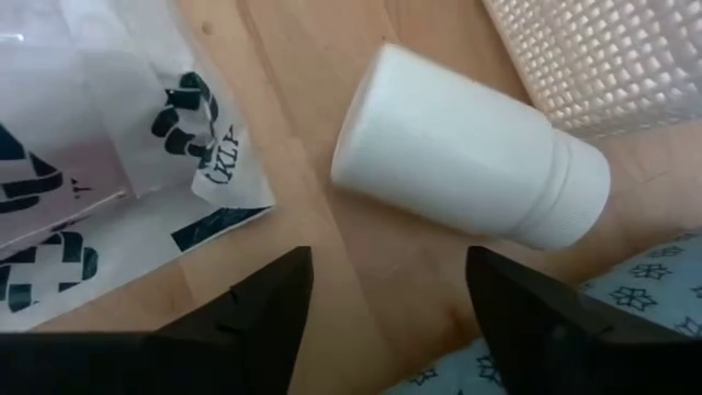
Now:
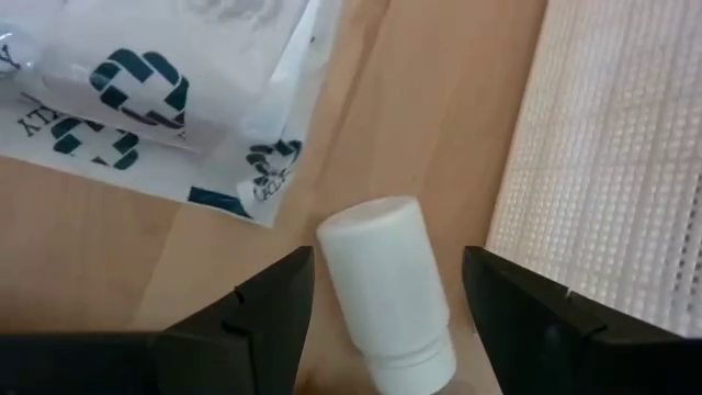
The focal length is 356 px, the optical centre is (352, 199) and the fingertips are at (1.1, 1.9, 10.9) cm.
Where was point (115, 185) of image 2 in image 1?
[101, 295]
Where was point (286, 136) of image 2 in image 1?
[171, 81]
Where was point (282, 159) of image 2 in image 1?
[198, 115]
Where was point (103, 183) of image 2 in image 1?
[88, 303]
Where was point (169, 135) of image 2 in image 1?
[70, 200]
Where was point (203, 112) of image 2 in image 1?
[50, 137]
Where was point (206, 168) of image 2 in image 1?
[162, 202]
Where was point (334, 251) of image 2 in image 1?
[369, 157]
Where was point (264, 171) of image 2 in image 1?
[202, 149]
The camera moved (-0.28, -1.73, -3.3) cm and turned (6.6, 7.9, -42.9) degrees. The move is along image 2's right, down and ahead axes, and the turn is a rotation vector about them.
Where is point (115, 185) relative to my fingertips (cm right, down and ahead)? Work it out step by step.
Same point in image 1: (101, 295)
Lens distortion: small
Without the rotation = (101, 295) rotated by (-6.6, -7.9, 42.9) degrees = (7, 106)
Parallax in x = 7 - 115 = -108 px
Pixels from centre = 7 - 352 = -345 px
Depth = (focal length * move right - pixels from centre * move ahead) / parallax = (356 * (-0.28) - (-345) * (-3.3)) / (-108) = (-99.68 - 1138.5) / (-108) = -1238.18 / (-108) = 11.5 cm
Right of the camera = (x - centre x) * depth / focal length = (115 - 352) * 11.5 / 356 = -7.7 cm
Down from the camera = (y - centre y) * depth / focal length = (185 - 199) * 11.5 / 356 = -0.5 cm
From the fingertips = (right, down, depth) - fingertips = (-7.7, -0.5, 11.5) - (1.1, 1.9, 10.9) = (-8.8, -2.4, 0.6) cm
Between the fingers? no
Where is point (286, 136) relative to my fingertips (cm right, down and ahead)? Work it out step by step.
Same point in image 1: (171, 81)
Lens distortion: small
Without the rotation = (171, 81) rotated by (-6.6, -7.9, 42.9) degrees = (240, 8)
Parallax in y = 8 - 136 = -128 px
Pixels from centre = 8 - 199 = -191 px
Depth = (focal length * move down - pixels from centre * move ahead) / parallax = (356 * (-1.73) - (-191) * (-3.3)) / (-128) = (-615.88 - 630.3) / (-128) = -1246.18 / (-128) = 9.7 cm
Right of the camera = (x - centre x) * depth / focal length = (286 - 352) * 9.7 / 356 = -1.8 cm
Down from the camera = (y - centre y) * depth / focal length = (136 - 199) * 9.7 / 356 = -1.7 cm
From the fingertips = (right, down, depth) - fingertips = (-1.8, -1.7, 9.7) - (1.1, 1.9, 10.9) = (-2.9, -3.6, -1.2) cm
Between the fingers? no
